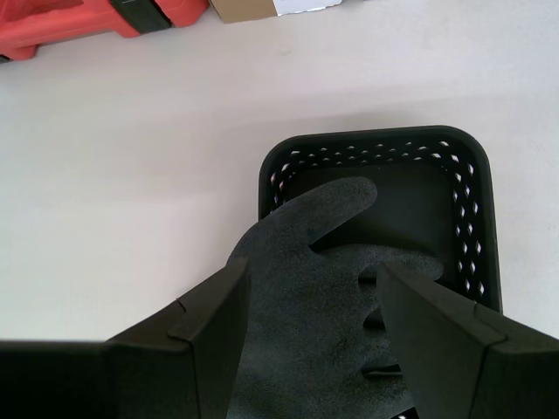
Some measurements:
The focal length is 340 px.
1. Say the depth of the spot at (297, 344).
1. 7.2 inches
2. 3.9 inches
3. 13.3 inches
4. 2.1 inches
1.
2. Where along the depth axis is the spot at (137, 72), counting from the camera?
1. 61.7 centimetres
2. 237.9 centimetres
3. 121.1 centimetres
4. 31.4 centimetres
4.
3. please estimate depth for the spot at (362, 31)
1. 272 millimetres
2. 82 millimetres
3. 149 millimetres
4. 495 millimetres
1.
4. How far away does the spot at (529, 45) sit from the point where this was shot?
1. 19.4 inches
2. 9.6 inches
2.
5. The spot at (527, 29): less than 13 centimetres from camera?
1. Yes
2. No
2.
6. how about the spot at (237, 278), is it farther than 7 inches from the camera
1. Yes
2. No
2.
